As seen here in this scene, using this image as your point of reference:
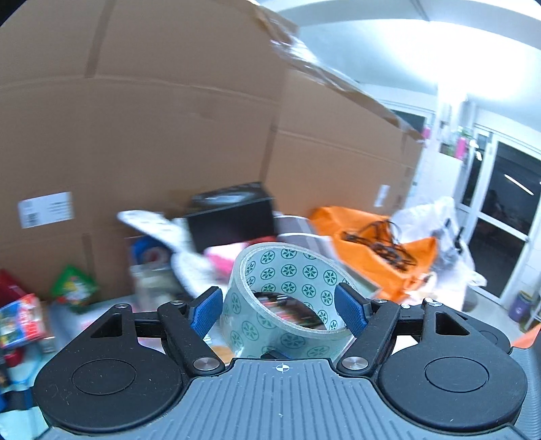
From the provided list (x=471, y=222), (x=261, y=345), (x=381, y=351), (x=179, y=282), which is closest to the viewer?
(x=381, y=351)

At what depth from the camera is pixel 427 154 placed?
1433 mm

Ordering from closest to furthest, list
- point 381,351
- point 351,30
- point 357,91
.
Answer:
point 381,351 → point 357,91 → point 351,30

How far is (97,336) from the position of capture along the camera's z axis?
0.220 ft

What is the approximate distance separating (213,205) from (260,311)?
18.3 centimetres

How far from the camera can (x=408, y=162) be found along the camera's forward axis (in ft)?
3.292

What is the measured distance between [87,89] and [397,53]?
7.691 ft

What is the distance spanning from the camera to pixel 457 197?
2.208 meters

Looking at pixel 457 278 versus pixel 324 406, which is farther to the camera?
pixel 457 278

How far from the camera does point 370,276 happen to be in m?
0.520

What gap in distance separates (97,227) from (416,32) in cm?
204.3

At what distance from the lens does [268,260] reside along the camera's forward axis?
0.172 m

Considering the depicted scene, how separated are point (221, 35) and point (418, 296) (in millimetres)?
667

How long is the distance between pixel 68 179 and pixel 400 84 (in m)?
3.211

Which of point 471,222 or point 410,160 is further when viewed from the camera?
point 471,222

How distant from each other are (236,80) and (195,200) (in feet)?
0.685

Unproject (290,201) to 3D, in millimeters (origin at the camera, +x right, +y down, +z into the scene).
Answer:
(23, -65, 575)

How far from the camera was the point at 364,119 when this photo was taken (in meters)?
0.645

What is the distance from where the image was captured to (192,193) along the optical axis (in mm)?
395

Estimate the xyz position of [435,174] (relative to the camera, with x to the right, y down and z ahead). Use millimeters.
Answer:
(1072, -385, 1487)

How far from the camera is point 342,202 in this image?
0.727 metres

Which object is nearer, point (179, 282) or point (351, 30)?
point (179, 282)

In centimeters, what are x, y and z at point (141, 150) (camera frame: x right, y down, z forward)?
(-19.3, -11.1, 30.2)
